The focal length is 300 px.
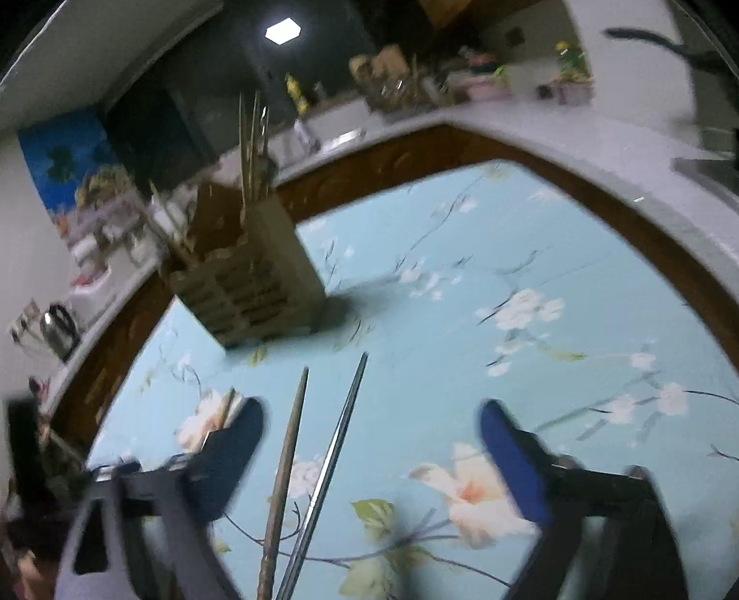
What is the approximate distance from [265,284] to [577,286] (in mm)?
280

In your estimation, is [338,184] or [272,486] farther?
[338,184]

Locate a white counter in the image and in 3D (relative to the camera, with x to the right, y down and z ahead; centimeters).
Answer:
(582, 147), at (30.8, -22.9, 31.0)

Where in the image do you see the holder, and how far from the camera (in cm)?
(253,283), 27.0 cm

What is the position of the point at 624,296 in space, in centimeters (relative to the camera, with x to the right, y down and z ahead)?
(20.6, -0.7, 17.6)

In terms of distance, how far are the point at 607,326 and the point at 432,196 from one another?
35.2cm

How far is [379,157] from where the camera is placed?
1150mm

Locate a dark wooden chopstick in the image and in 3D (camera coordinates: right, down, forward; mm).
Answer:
[287, 471], at (-59, 122, 182)

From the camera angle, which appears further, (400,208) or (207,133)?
(207,133)

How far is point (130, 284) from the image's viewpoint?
3.637ft

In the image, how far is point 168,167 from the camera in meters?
1.752

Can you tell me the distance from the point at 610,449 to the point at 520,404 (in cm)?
6.7

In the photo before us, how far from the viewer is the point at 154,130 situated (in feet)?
5.140

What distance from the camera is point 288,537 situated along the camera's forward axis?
140mm

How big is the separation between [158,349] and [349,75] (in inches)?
69.76

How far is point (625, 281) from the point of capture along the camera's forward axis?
186 mm

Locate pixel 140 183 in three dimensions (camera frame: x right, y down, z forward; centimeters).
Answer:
(-187.3, -100.1, 178.0)

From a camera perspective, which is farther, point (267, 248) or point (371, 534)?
point (267, 248)

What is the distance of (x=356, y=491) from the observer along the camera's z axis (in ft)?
0.509

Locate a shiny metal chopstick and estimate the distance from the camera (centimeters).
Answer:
(328,471), 17.3 centimeters

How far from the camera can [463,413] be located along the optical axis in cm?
17.1
